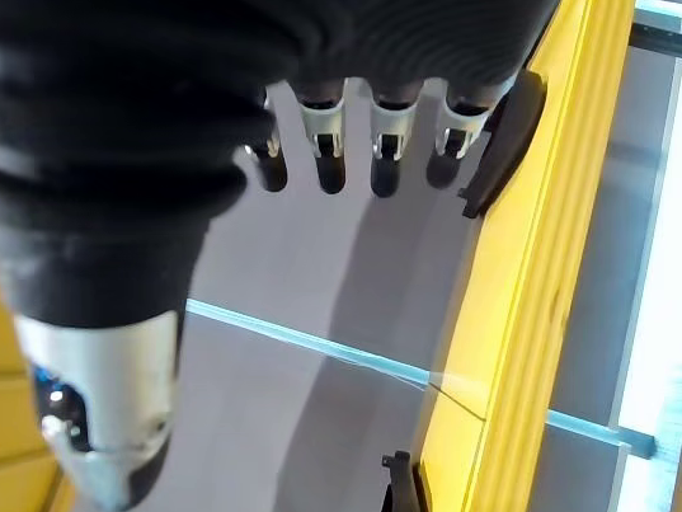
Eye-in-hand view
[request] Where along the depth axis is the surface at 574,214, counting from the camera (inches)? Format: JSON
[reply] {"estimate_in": 14.3}
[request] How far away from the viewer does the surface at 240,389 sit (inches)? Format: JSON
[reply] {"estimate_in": 33.4}
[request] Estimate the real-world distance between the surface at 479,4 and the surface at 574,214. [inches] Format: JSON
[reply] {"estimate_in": 13.0}
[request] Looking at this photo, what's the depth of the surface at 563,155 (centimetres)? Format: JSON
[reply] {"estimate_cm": 37.9}
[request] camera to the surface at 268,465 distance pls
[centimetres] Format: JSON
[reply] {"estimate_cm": 82.0}
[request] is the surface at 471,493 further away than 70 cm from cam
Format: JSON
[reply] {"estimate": false}
